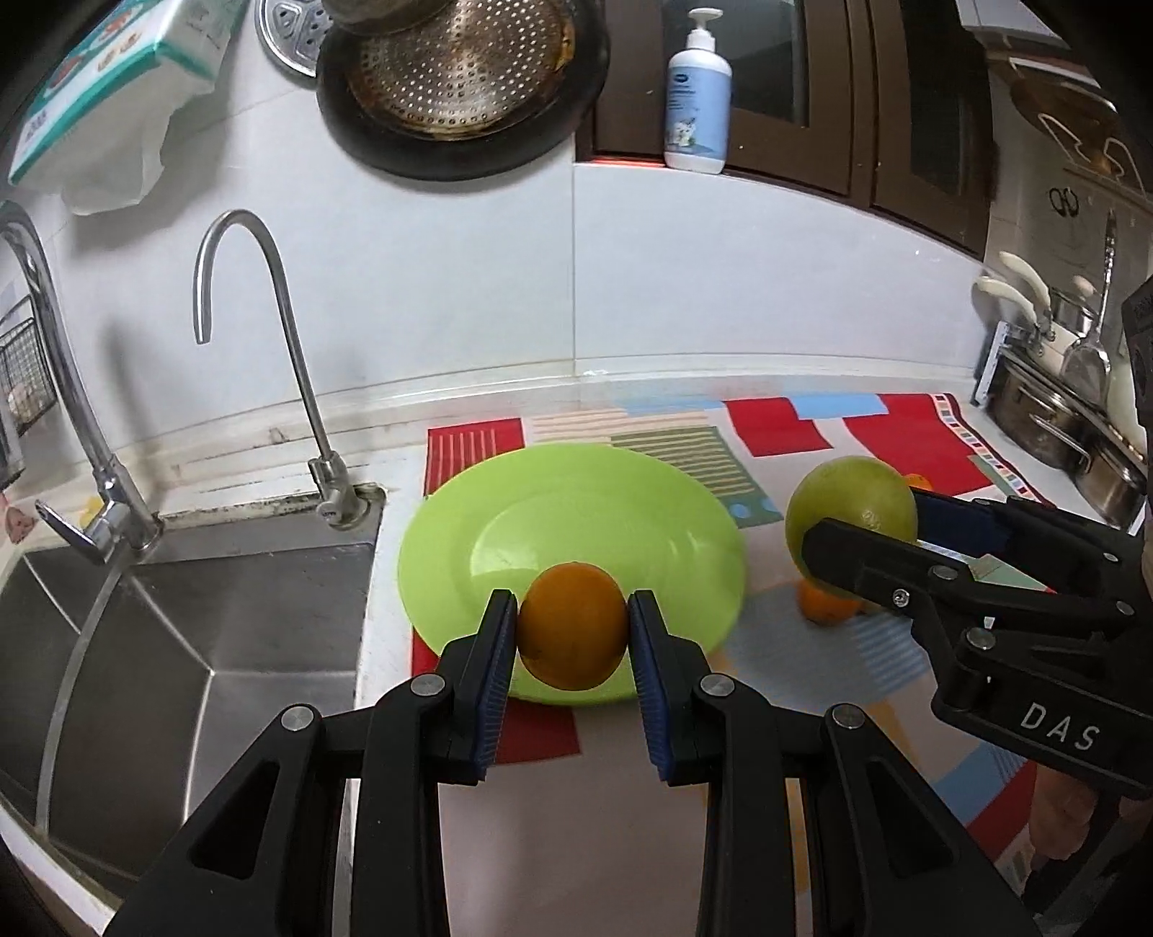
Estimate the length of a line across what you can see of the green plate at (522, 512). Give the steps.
Actual size ≈ 22.3 cm
Opposite edges: (400, 549), (743, 546)
Size in pixels = sqrt((743 - 400)^2 + (549 - 546)^2) = 343 px
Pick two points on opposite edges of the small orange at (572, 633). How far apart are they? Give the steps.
Actual size ≈ 3.5 cm
Opposite edges: (572, 562), (572, 690)
Size in pixels = 690 - 562 = 128 px
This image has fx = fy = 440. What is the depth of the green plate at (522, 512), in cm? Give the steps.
Depth = focal length * actual size / size in pixels = 440 * 22.3 / 343 = 28.6 cm
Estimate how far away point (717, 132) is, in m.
0.292
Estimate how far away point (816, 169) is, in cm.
36.6
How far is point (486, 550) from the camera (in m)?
0.289
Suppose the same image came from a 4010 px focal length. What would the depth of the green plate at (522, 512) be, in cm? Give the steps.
Depth = focal length * actual size / size in pixels = 4010 * 22.3 / 343 = 260.7 cm
